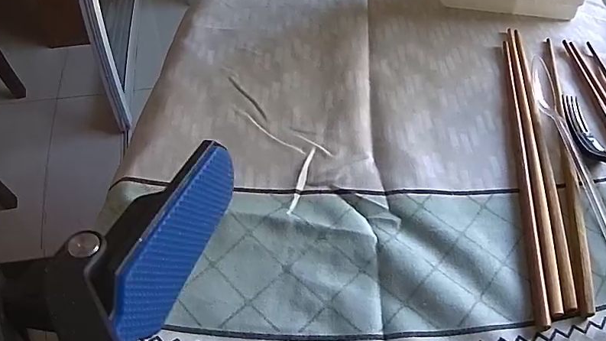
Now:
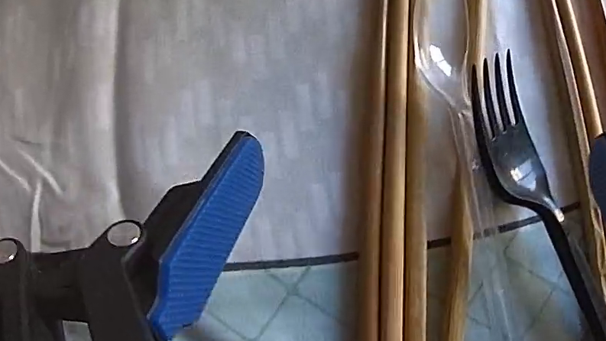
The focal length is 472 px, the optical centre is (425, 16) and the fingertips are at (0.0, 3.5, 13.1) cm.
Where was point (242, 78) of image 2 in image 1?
[446, 111]
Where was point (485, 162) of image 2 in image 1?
[576, 142]
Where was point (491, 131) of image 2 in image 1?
[576, 130]
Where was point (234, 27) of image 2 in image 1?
[439, 91]
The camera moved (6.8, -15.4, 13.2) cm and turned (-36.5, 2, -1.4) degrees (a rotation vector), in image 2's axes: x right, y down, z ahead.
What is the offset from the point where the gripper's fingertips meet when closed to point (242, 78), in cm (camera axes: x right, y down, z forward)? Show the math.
Same point in image 1: (446, 111)
Lens distortion: small
Corrected for the turn = (446, 111) rotated by (36.5, -2, 1.4) degrees = (431, -205)
Shift in y = -205 − 78 = -283 px
Pixels from centre = -205 − 16 = -221 px
Depth = (focal length × move down − pixels from centre × move ahead) ÷ shift = (472 × (-15.4) − (-221) × 13.2) ÷ (-283) = (-7268.8 − (-2917.2)) ÷ (-283) = -4351.6 ÷ (-283) = 15.4 cm
Right of the camera ≈ -6.3 cm
Down from the camera ≈ 2.1 cm
From the fingertips = (right, down, depth) − fingertips = (-6.3, 2.1, 15.4) − (0.0, 3.5, 13.1) = (-6.3, -1.4, 2.3) cm
Between the fingers? no
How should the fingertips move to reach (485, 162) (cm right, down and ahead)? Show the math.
Same point in image 1: (576, 142)
Lens distortion: large, but it has little effect on this depth
Corrected for the turn = (576, 142) rotated by (36.5, -2, 1.4) degrees = (563, -166)
Shift in y = -166 − 162 = -328 px
Pixels from centre = -166 − 16 = -182 px
Depth = (focal length × move down − pixels from centre × move ahead) ÷ shift = (472 × (-15.4) − (-182) × 13.2) ÷ (-328) = (-7268.8 − (-2402.4)) ÷ (-328) = -4866.4 ÷ (-328) = 14.8 cm
Right of the camera ≈ 1.9 cm
Down from the camera ≈ 4.8 cm
From the fingertips = (right, down, depth) − fingertips = (1.9, 4.8, 14.8) − (0.0, 3.5, 13.1) = (1.9, 1.3, 1.7) cm
Between the fingers? maybe
